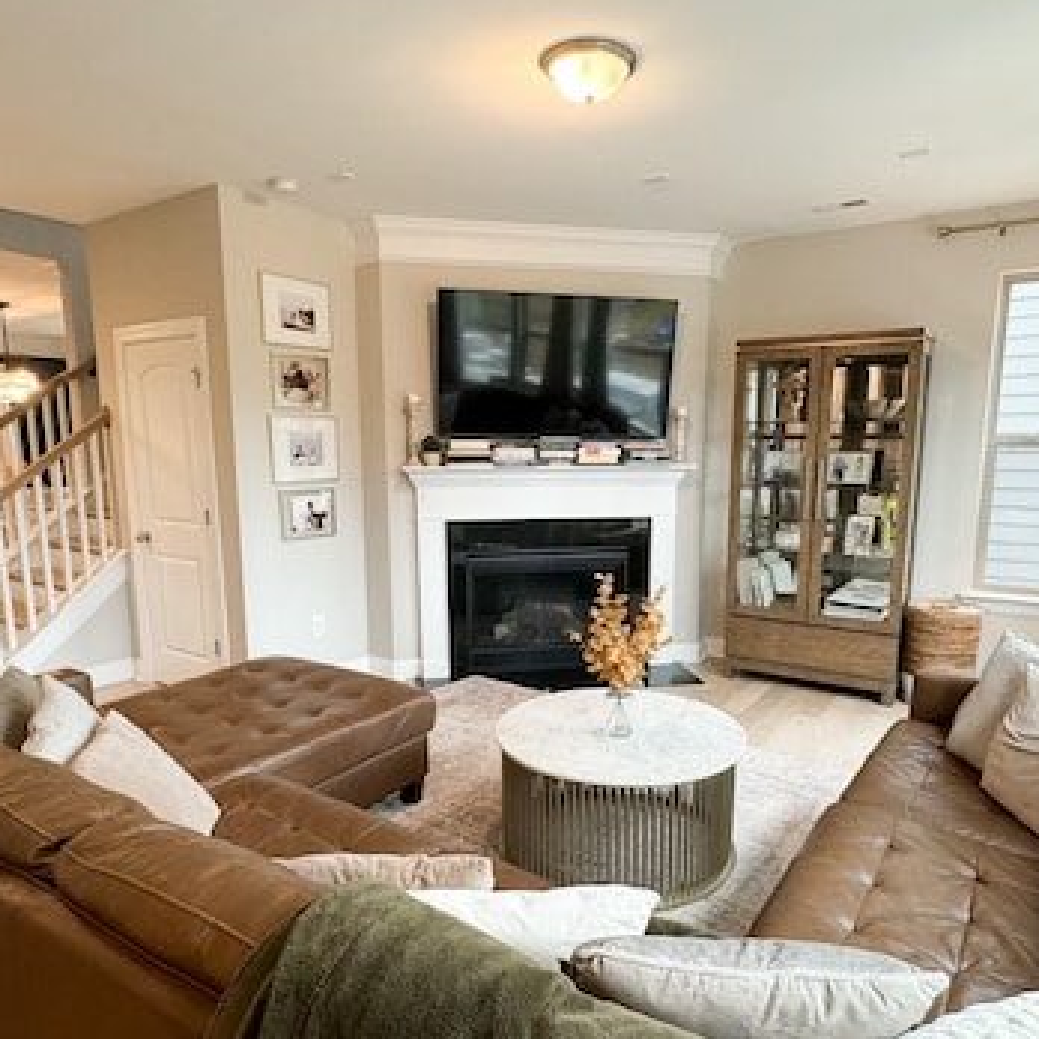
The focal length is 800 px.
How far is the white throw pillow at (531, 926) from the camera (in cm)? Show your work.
Opposite edges: (416, 899), (656, 895)
Real size ≈ 32.6 cm
Apparent size = sqrt((656 - 416)^2 + (899 - 895)^2) = 240 px
Distance = focal length * real size / apparent size = 800 * 32.6 / 240 = 108.7 cm
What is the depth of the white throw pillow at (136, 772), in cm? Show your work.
Opposite edges: (88, 740), (217, 825)
Real size ≈ 34.1 cm
Apparent size = sqrt((217 - 88)^2 + (825 - 740)^2) = 154 px
Distance = focal length * real size / apparent size = 800 * 34.1 / 154 = 177.1 cm
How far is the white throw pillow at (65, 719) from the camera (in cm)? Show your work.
Opposite edges: (72, 685), (53, 763)
Real size ≈ 18.2 cm
Apparent size = sqrt((72 - 53)^2 + (763 - 685)^2) = 80 px
Distance = focal length * real size / apparent size = 800 * 18.2 / 80 = 182.0 cm
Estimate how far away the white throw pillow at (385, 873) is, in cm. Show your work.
Opposite edges: (275, 862), (493, 868)
Real size ≈ 37.1 cm
Apparent size = sqrt((493 - 275)^2 + (868 - 862)^2) = 218 px
Distance = focal length * real size / apparent size = 800 * 37.1 / 218 = 136.1 cm
